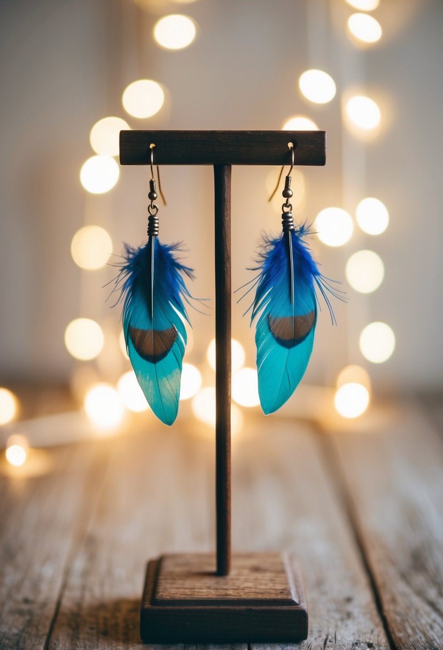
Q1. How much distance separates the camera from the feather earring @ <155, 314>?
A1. 0.282 metres

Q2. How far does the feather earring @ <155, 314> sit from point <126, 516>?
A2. 0.125 metres

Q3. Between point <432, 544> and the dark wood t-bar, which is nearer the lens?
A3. The dark wood t-bar

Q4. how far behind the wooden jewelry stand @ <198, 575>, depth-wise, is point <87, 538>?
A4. 0.053 metres

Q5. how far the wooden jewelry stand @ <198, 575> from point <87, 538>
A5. 0.070 metres

